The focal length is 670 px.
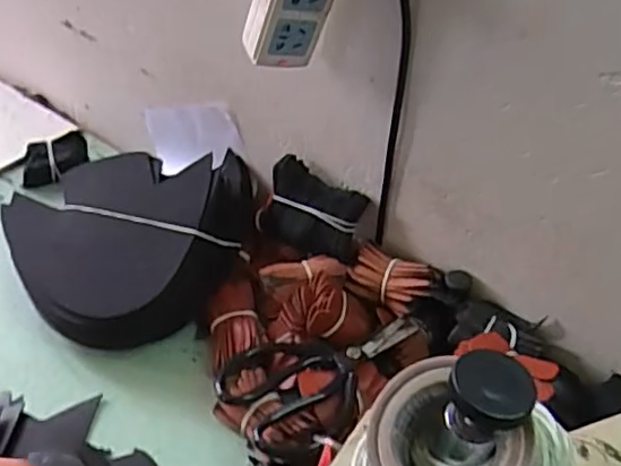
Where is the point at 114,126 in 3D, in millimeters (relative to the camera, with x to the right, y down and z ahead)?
(-234, -128, 813)

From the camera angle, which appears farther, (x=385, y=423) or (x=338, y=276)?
(x=338, y=276)

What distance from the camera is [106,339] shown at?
0.60m

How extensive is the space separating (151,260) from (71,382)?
0.405ft

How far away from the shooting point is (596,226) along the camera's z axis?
1.636 ft

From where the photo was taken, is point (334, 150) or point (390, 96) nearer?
point (390, 96)

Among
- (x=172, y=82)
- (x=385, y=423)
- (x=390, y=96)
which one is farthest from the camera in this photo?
(x=172, y=82)

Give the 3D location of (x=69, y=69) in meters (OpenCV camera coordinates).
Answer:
(-0.283, -0.192, 0.802)

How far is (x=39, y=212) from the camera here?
0.65 meters

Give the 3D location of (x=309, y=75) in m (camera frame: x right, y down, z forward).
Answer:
(-0.001, -0.137, 0.584)

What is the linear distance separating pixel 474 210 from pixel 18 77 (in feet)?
2.03

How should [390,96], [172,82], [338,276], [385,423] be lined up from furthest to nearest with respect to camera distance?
[172,82] → [338,276] → [390,96] → [385,423]

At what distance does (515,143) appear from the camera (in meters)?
0.50

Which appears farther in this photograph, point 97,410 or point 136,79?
point 136,79

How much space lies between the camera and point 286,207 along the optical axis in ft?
2.10

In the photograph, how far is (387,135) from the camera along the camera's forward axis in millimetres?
583

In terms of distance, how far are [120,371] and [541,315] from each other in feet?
1.21

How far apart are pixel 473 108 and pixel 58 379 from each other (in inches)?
16.36

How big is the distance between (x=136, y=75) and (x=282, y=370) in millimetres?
376

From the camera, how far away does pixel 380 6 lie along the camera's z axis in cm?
49.1

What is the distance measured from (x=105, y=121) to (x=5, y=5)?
0.19m

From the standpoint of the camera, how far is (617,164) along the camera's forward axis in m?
0.46

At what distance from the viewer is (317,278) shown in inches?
23.79
